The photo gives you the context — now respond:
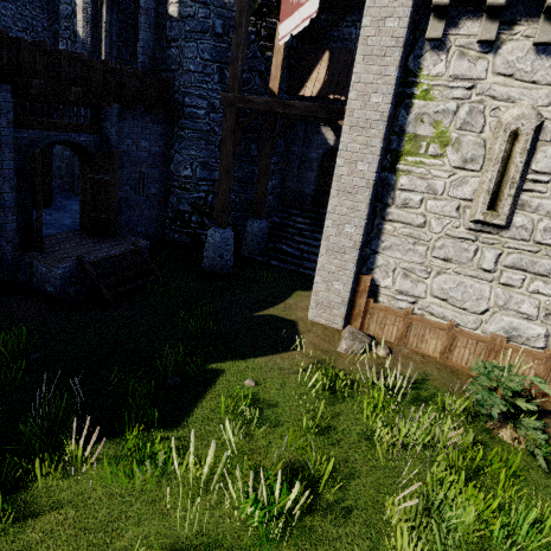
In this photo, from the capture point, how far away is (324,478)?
5.42 m

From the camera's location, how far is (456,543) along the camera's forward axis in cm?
501

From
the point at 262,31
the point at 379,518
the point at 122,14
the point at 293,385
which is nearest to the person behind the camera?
the point at 379,518

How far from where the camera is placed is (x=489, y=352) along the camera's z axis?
8.85 metres

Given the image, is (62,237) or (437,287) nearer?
(437,287)

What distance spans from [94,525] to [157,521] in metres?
0.69

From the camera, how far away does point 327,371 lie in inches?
310

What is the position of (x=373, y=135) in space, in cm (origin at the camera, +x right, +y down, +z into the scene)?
(222, -318, 832)

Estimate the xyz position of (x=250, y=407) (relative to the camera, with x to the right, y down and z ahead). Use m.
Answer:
(-0.43, 2.25, 6.80)

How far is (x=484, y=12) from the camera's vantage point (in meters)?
7.27

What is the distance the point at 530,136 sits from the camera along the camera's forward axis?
7460mm

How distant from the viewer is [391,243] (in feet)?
30.6

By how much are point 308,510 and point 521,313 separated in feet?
21.2

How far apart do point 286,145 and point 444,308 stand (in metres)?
9.73

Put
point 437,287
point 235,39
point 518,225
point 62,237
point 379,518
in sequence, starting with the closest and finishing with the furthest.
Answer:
point 379,518, point 518,225, point 437,287, point 235,39, point 62,237

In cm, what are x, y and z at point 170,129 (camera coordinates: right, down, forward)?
(-383, -533, 1336)

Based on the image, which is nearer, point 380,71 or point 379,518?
point 379,518

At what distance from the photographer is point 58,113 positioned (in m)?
13.7

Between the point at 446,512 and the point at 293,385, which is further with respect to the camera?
the point at 293,385

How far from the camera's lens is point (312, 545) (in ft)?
15.7

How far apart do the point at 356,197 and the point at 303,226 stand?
638cm

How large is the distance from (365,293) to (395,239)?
1.52 meters

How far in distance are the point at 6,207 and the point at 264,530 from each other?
29.4 feet
